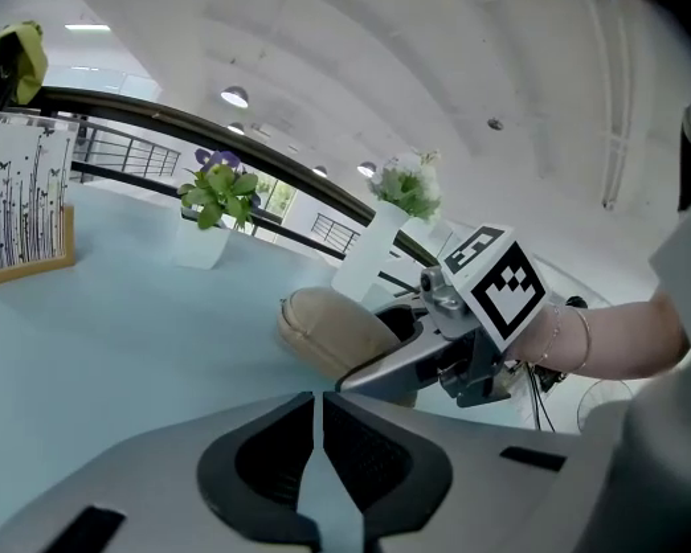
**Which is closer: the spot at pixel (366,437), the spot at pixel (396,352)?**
Going with the spot at pixel (366,437).

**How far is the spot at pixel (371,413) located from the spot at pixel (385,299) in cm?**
I'd say 65.7 cm.

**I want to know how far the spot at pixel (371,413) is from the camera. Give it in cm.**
The camera is 7.6 cm from the spot at pixel (371,413).

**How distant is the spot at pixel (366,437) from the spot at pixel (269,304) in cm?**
It comes to 22.4 cm.

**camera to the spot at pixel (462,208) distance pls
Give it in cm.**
It's roughly 396.8 cm from the lens.

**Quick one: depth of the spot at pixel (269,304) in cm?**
Somewhere near 25.6 cm.

